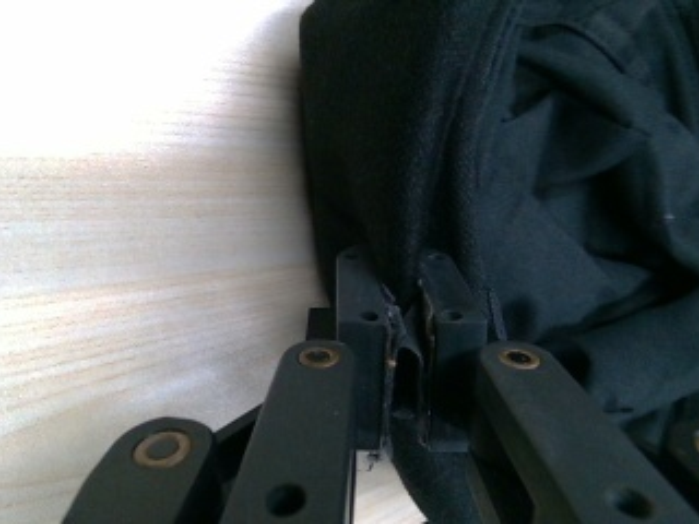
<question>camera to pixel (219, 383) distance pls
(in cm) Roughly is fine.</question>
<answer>13</answer>
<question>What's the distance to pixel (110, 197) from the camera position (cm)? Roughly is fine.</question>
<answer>11</answer>
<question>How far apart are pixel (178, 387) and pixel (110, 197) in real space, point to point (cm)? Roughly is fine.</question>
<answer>5</answer>
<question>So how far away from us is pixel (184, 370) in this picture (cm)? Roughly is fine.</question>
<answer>12</answer>
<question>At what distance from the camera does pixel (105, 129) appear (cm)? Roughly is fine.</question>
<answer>11</answer>
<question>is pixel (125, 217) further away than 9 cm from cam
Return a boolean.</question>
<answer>True</answer>
